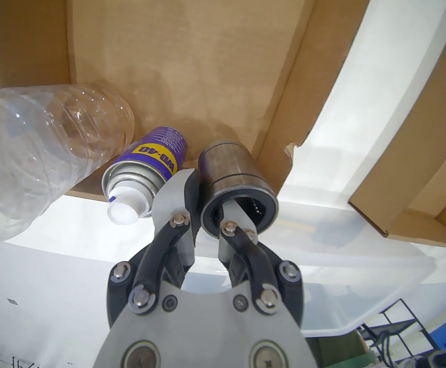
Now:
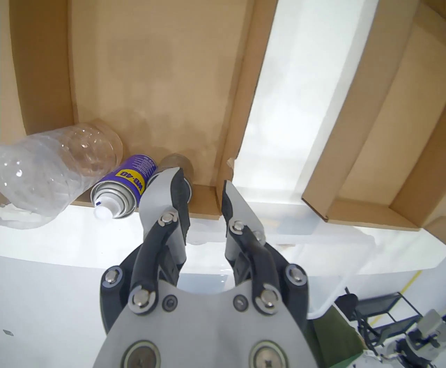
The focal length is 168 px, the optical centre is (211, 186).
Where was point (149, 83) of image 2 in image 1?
[177, 30]
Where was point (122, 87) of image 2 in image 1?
[139, 35]
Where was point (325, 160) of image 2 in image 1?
[392, 159]
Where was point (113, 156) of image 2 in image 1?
[121, 133]
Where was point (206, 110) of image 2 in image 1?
[253, 77]
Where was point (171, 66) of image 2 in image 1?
[212, 6]
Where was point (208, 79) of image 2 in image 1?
[262, 30]
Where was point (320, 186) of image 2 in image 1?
[380, 191]
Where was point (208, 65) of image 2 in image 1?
[265, 10]
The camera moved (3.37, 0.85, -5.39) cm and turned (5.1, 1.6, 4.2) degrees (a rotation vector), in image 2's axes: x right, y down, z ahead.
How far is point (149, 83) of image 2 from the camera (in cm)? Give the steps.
Same point in image 1: (177, 30)
Lens distortion: too large to triangulate
Estimated depth ≈ 19.6 cm
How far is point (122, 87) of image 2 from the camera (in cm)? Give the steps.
Same point in image 1: (139, 35)
Lens distortion: too large to triangulate
Estimated depth ≈ 19.6 cm
